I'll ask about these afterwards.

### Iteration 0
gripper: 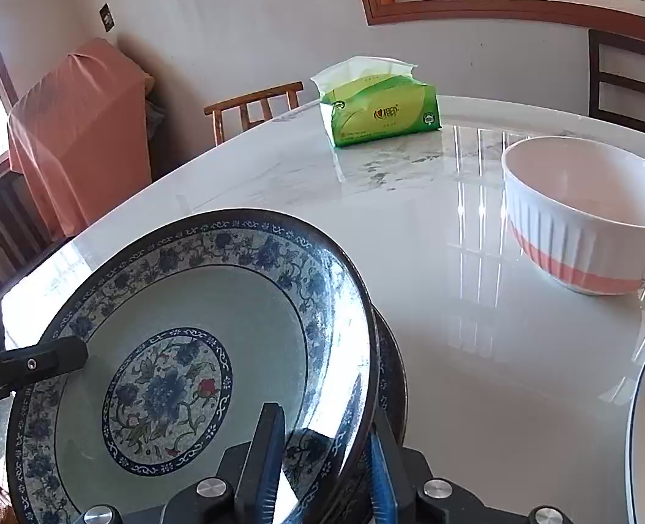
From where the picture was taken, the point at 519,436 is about 12.4 centimeters away.

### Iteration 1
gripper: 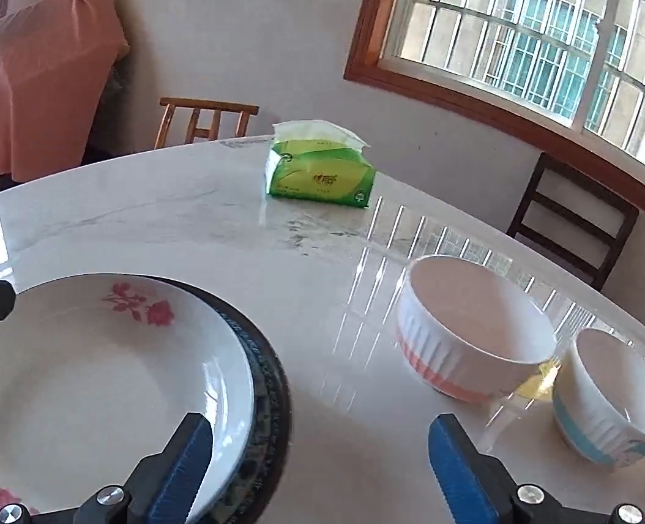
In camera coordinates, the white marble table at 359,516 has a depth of 15.3 centimeters.
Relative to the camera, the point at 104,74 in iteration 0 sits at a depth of 170.6 centimeters.
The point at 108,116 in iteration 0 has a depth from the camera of 170.8 centimeters.

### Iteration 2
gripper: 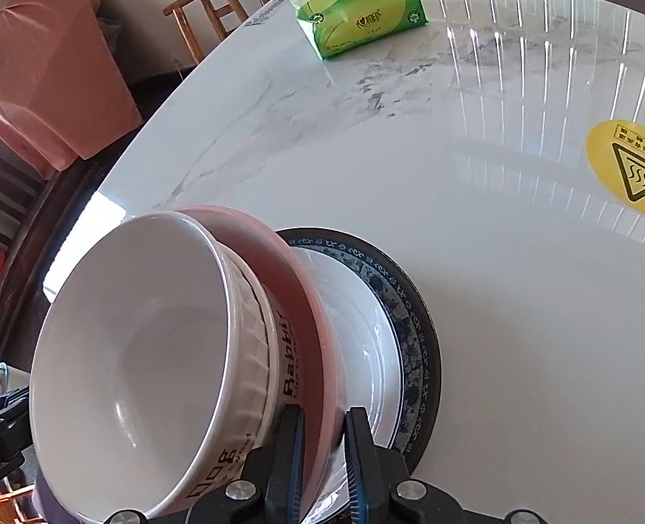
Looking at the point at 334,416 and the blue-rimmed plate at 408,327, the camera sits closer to the point at 334,416.
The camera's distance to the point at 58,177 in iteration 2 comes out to 179.0 centimeters.
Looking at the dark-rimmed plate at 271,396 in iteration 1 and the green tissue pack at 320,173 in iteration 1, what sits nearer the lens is the dark-rimmed plate.
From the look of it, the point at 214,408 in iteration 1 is 16.3 centimeters from the camera.
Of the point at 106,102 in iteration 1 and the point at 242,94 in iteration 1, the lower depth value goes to the point at 242,94 in iteration 1.
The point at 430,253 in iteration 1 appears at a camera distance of 43.4 centimeters.
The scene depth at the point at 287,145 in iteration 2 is 34.3 centimeters.
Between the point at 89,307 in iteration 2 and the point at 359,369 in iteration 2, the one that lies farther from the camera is the point at 359,369 in iteration 2.
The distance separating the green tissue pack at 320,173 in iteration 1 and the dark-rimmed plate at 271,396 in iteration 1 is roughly 33.9 centimeters.
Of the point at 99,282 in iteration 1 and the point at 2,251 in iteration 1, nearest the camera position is the point at 99,282 in iteration 1.
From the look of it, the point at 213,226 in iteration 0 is 20.2 centimeters from the camera.
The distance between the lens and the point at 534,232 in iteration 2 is 21.9 centimeters.
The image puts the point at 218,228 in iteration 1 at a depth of 37.4 centimeters.
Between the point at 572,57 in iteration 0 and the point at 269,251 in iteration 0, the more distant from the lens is the point at 572,57 in iteration 0.
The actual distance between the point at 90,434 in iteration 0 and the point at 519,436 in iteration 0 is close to 19.8 centimeters.
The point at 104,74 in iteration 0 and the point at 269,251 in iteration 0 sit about 224.1 centimeters from each other.
